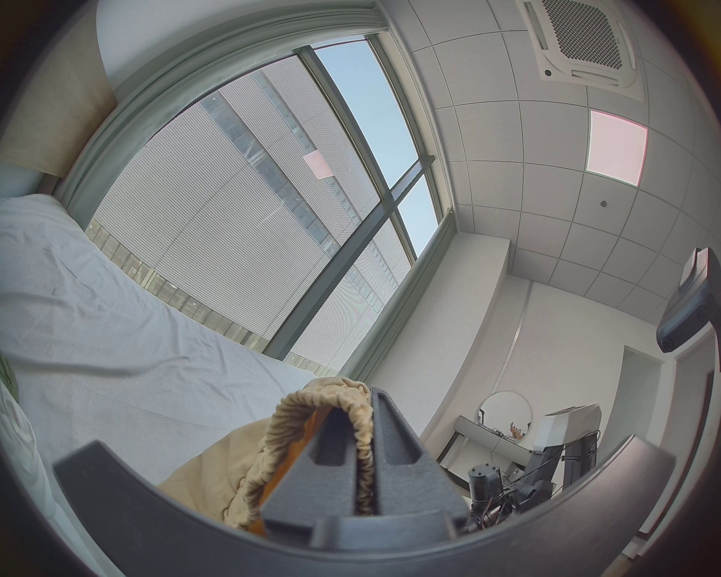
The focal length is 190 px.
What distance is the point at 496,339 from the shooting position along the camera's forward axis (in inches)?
89.47

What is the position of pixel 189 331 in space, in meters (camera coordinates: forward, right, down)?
(0.662, -0.741, 0.182)

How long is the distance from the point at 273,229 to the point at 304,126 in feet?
2.456

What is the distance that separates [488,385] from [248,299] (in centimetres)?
276.8

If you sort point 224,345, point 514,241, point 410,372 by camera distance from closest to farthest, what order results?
1. point 224,345
2. point 410,372
3. point 514,241

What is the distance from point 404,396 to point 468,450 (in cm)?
117.8

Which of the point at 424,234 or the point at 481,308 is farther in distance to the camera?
the point at 424,234

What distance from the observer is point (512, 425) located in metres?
1.625

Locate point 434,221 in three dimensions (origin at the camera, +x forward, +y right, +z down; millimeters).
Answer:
(2542, 1037, -941)

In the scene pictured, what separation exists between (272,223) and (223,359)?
84.2cm

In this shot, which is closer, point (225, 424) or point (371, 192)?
point (225, 424)

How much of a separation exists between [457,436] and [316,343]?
1891mm

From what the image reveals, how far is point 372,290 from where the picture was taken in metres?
1.947

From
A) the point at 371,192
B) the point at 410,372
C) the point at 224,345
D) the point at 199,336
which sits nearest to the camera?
the point at 199,336

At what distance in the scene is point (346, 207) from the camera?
1519mm

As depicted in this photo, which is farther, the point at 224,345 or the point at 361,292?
the point at 361,292

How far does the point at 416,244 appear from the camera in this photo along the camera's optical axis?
2325mm

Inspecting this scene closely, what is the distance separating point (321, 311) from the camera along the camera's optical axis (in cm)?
154.0

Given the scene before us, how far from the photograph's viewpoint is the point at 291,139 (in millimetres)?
1032

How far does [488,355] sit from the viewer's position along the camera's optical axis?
2219mm

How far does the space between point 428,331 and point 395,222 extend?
1.214 m

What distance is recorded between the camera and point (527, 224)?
1.786 m

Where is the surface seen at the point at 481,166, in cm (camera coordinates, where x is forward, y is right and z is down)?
(163.6, 128.3, -129.4)
